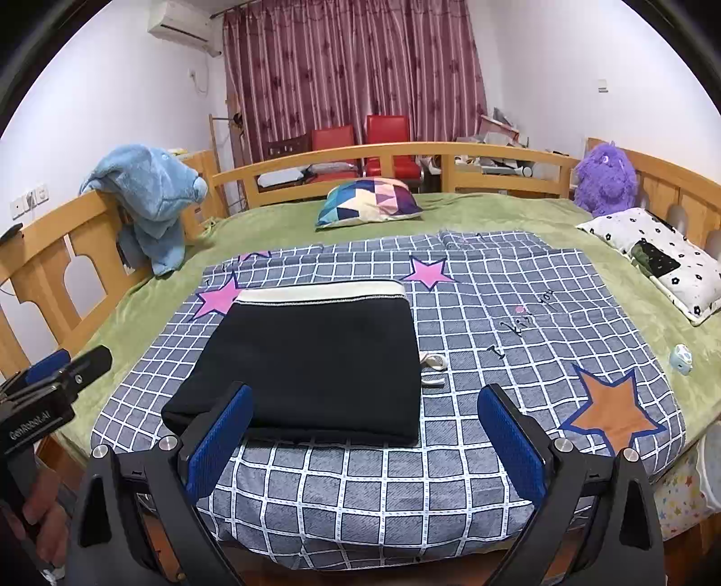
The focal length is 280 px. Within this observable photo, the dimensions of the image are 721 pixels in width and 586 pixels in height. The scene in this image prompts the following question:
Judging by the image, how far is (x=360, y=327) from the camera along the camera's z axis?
386mm

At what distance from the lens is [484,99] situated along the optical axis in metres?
1.89

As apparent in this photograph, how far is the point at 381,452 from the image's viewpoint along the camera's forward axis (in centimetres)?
27.5

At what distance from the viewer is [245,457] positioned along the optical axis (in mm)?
271

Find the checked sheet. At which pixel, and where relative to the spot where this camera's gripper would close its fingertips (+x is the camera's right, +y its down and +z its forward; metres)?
(496, 316), offset (0.228, -0.021, 0.324)

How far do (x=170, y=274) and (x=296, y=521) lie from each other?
887mm

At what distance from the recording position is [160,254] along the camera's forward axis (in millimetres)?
761

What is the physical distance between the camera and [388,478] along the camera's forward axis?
9.86 inches

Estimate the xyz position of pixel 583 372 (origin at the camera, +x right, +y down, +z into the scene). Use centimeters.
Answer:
(32.3, 9.6, 31.2)

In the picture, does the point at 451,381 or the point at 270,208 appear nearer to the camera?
the point at 451,381

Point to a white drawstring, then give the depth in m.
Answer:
(434, 366), 0.372 m

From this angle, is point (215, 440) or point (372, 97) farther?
point (372, 97)

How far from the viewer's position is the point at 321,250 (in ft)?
2.45

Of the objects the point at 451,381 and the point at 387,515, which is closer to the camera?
the point at 387,515

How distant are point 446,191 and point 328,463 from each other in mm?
1212

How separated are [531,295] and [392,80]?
93.87 inches

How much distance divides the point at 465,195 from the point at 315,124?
1768 millimetres

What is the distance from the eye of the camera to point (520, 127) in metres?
1.72

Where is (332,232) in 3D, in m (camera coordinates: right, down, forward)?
(-0.108, -0.243, 0.883)

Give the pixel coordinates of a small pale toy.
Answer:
(682, 359)
